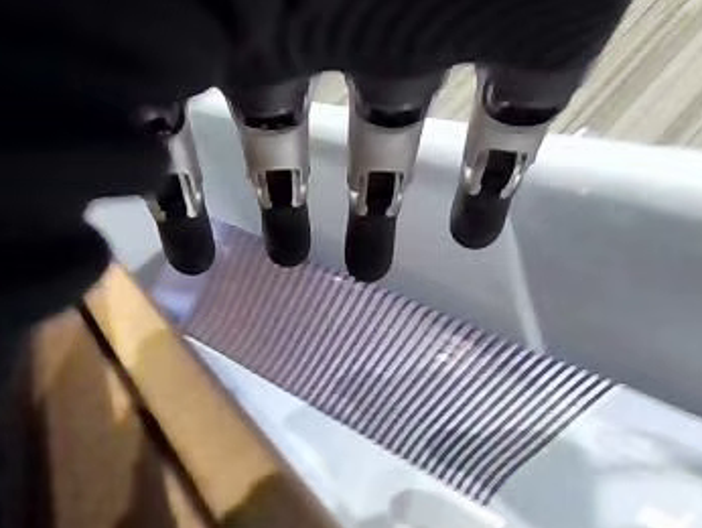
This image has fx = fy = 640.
closer one (the surface at (35, 484), the surface at (698, 29)) ... The surface at (35, 484).
the surface at (35, 484) to the surface at (63, 179) straight line ... 65 millimetres.
spatial distance the surface at (209, 63) to the surface at (698, 29) ... 1052 millimetres.
the surface at (63, 179) distance to camera ... 62 millimetres.
farther of the surface at (209, 63) and the surface at (283, 457) ... The surface at (283, 457).
the surface at (51, 279) distance from lens ... 65 millimetres.
sensor-to-surface at (143, 474) distance ... 96 millimetres.
